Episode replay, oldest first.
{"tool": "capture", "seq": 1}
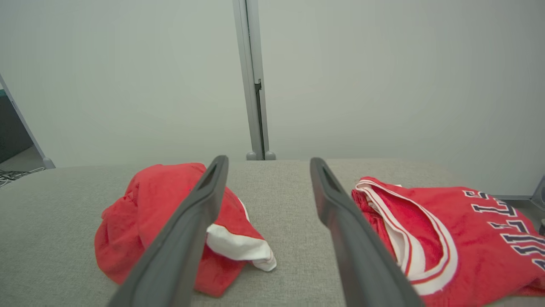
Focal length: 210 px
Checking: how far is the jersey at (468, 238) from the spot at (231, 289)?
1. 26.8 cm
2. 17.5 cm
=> 1
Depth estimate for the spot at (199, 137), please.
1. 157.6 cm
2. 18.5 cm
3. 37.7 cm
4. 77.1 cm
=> 4
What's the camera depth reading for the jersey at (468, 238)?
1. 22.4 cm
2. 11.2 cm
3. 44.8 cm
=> 1
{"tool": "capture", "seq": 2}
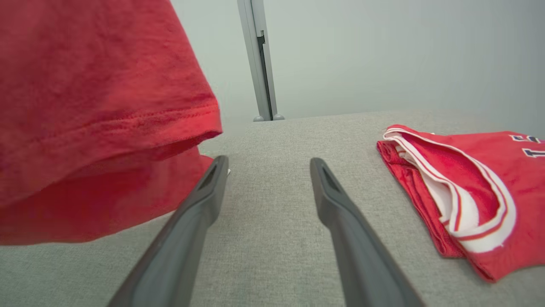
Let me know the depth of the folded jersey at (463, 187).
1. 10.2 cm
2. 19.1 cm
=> 2
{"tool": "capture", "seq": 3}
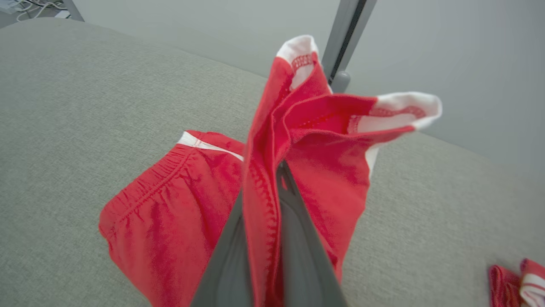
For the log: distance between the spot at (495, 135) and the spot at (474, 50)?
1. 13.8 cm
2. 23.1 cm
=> 2
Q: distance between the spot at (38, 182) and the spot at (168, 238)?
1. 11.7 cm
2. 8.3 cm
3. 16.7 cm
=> 3
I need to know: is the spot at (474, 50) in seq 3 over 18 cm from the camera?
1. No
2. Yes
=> 2
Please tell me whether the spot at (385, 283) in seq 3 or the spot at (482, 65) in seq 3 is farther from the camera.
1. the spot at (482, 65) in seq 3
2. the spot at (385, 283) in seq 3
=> 1
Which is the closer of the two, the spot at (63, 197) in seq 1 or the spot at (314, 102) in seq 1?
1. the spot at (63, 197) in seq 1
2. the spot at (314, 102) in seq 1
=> 1
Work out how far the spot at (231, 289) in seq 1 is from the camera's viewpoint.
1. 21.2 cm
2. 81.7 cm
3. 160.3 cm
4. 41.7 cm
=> 1
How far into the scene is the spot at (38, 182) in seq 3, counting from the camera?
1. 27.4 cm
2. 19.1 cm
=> 2
